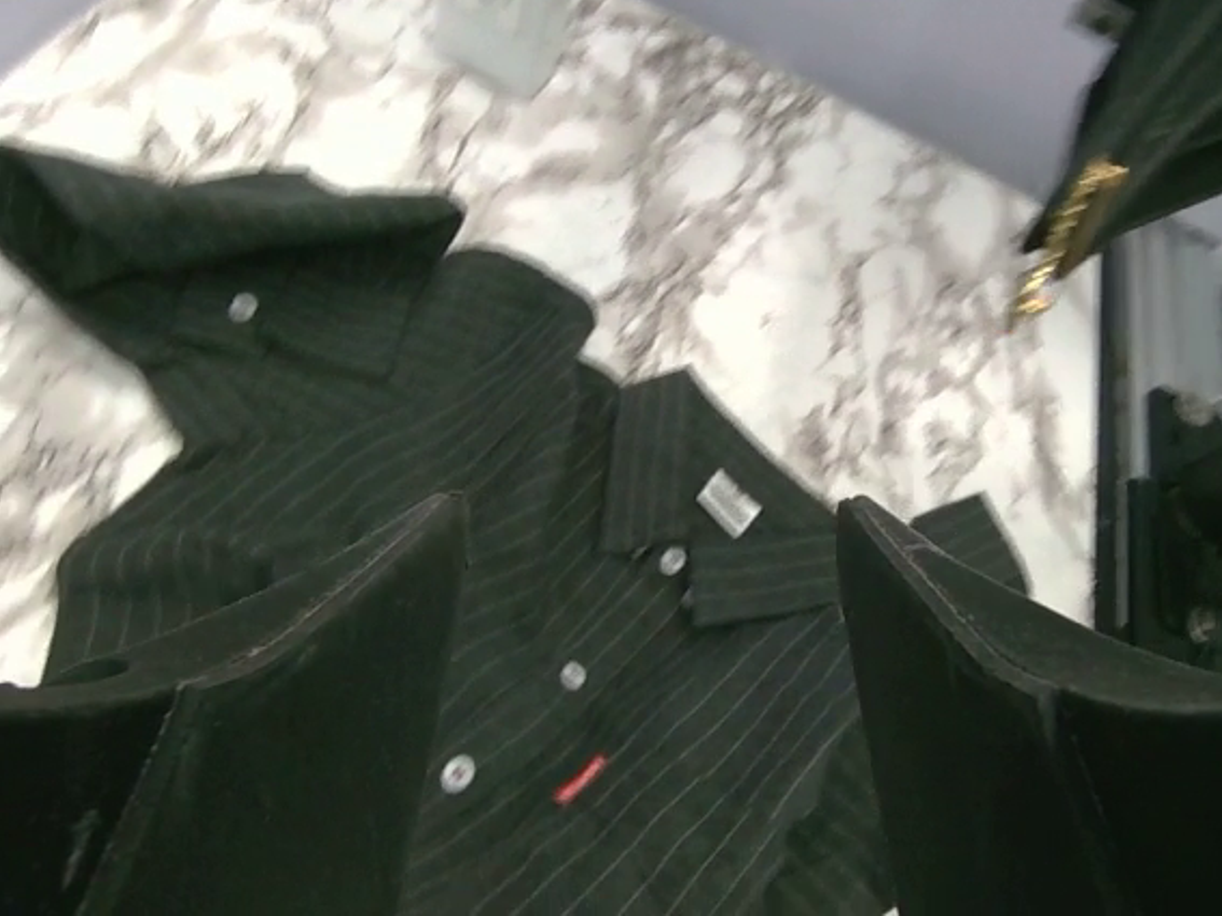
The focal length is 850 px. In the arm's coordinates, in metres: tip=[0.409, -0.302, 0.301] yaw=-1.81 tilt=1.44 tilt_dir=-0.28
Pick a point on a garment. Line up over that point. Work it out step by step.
Garment: pixel (649, 748)
Spot straight below the gripper: (499, 751)
Error right in the picture ≈ 0.059 m
Error up in the picture ≈ 0.001 m
Picture right, in the arm's axes = (cos(yaw), sin(yaw)) = (cos(-1.81), sin(-1.81)) = (-0.237, -0.972)
Picture up, in the arm's axes = (-sin(yaw), cos(yaw)) = (0.972, -0.237)
Move = error right · picture right + error up · picture up = 0.059 · (-0.237, -0.972) + 0.001 · (0.972, -0.237) = (-0.013, -0.058) m
Target = tip + move = (0.409, -0.302) + (-0.013, -0.058) = (0.396, -0.360) m
Length of the move = √((-0.013)² + (-0.058)²) = 0.059 m
Lined up to begin with (within 0.02 m)? 0.059 ≥ 0.02, so no
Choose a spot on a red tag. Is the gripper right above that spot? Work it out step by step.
Red tag: pixel (567, 792)
Spot straight below the gripper: (499, 751)
Error right in the picture ≈ 0.025 m
Error up in the picture ≈ -0.018 m
Picture right, in the arm's axes = (cos(yaw), sin(yaw)) = (cos(-1.81), sin(-1.81)) = (-0.237, -0.972)
Picture up, in the arm's axes = (-sin(yaw), cos(yaw)) = (0.972, -0.237)
Move = error right · picture right + error up · picture up = 0.025 · (-0.237, -0.972) + (-0.018) · (0.972, -0.237) = (-0.023, -0.020) m
Target = tip + move = (0.409, -0.302) + (-0.023, -0.020) = (0.386, -0.322) m
Length of the move = √((-0.023)² + (-0.020)²) = 0.030 m
Lined up (within 0.02 m)? 0.030 ≥ 0.02, so no
